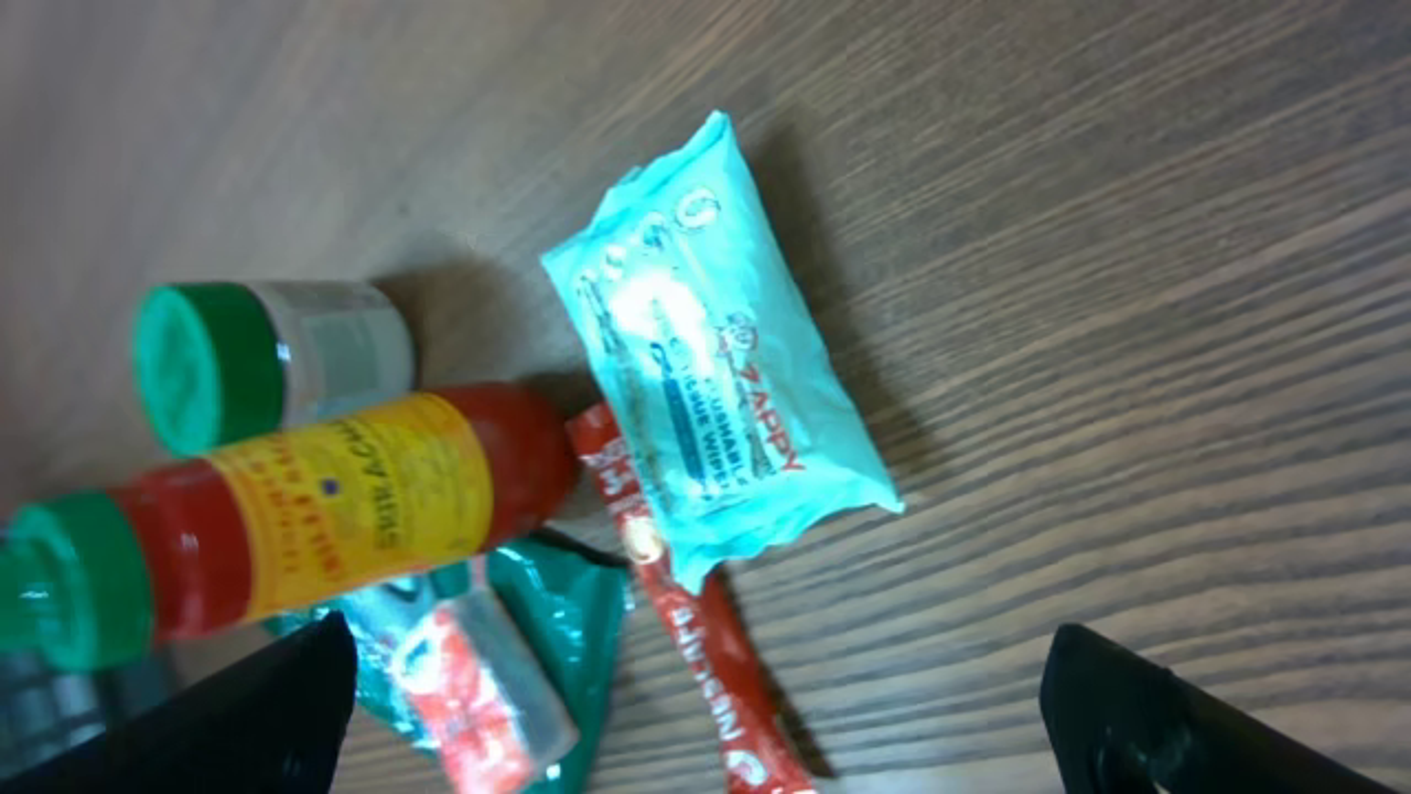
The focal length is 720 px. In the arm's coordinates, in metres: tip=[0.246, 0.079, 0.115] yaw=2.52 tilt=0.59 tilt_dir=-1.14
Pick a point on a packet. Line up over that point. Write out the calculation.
Packet: pixel (757, 459)
Spot straight below the gripper: (926, 459)
Error right in the picture ≈ -0.037 m
Error up in the picture ≈ 0.003 m
Picture right, in the arm's axes = (cos(yaw), sin(yaw)) = (cos(2.52), sin(2.52)) = (-0.813, 0.582)
Picture up, in the arm's axes = (-sin(yaw), cos(yaw)) = (-0.582, -0.813)
Move = error right × picture right + error up × picture up = -0.037 × (-0.813, 0.582) + 0.003 × (-0.582, -0.813) = (0.028, -0.024) m
Target = tip + move = (0.246, 0.079) + (0.028, -0.024) = (0.274, 0.055) m
Length of the move = √(0.028² + (-0.024)²) = 0.037 m
Lined up before moving (within 0.02 m)? 0.037 ≥ 0.02, so no
